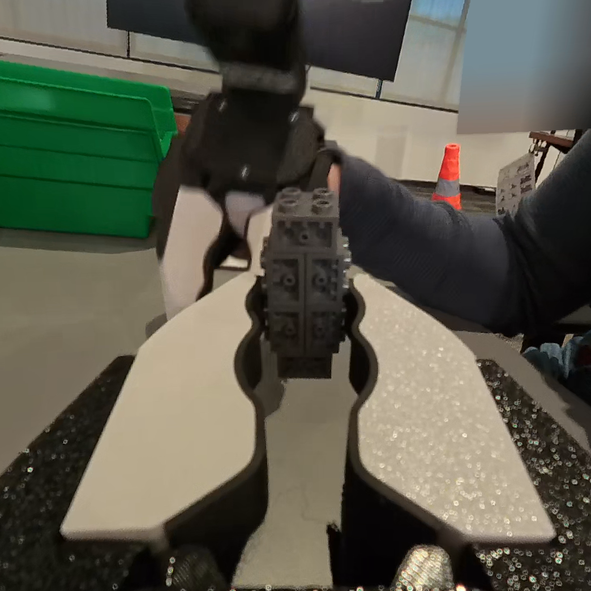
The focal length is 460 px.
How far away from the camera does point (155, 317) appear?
0.323 m

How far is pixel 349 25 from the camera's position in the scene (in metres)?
2.660

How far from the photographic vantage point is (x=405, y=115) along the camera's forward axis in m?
4.234

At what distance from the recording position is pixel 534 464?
0.232ft

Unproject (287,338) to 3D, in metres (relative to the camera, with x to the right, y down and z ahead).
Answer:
(-0.002, 0.012, 0.121)

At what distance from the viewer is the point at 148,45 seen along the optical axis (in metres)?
3.509

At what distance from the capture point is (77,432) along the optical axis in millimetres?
77

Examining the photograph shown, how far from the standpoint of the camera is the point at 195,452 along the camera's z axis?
73 mm

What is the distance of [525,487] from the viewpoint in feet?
0.222

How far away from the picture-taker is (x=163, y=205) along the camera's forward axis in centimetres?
24.5

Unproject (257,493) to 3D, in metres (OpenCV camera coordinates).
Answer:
(-0.006, 0.032, 0.072)

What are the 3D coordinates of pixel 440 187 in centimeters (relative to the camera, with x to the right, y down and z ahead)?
(50.1, -36.7, 157.7)
